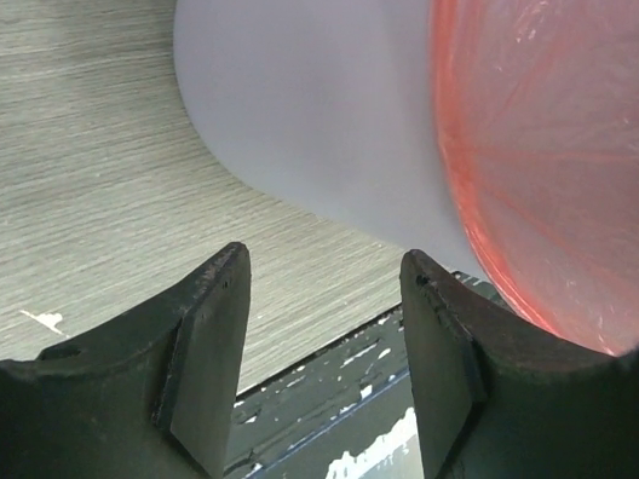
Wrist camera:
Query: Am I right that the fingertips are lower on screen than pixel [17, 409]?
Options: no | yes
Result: no
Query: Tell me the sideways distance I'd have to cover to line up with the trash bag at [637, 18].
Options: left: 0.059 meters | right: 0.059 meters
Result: right: 0.059 meters
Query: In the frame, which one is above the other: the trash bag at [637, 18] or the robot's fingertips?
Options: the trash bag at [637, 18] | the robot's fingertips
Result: the trash bag at [637, 18]
